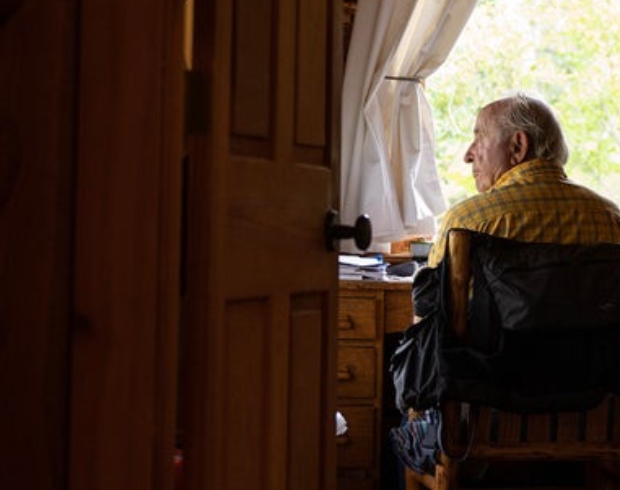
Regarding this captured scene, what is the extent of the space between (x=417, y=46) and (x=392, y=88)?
0.56ft

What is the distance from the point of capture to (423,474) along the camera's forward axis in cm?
287

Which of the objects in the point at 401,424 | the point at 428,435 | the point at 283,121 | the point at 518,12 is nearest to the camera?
the point at 283,121

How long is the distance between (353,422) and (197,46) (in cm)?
210

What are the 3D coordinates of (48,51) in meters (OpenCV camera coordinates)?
(-0.31, -0.23, 1.43)

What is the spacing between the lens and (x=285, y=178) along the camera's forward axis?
5.69ft

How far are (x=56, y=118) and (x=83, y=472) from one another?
1.40 ft

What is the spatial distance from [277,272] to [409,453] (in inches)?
51.9

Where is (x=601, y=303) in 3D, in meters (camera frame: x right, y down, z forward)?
(0.66, 0.13, 2.60)

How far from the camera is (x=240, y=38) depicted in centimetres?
158

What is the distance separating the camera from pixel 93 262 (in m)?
1.43

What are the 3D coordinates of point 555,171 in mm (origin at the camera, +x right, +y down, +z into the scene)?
(659, -196, 3086)

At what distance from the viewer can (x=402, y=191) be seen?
4.07m

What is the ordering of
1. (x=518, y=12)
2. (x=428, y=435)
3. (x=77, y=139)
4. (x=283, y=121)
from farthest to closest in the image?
(x=518, y=12) → (x=428, y=435) → (x=283, y=121) → (x=77, y=139)

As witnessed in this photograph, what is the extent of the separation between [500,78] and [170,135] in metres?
3.79

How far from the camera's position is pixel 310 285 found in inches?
73.6

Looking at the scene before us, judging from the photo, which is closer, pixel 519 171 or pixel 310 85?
pixel 310 85

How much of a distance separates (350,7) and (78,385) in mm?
2858

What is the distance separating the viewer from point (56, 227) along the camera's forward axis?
1439 millimetres

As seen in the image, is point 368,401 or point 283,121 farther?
point 368,401

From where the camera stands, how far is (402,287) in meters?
3.42

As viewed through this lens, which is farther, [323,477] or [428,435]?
[428,435]

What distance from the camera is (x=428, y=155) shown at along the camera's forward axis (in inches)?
163
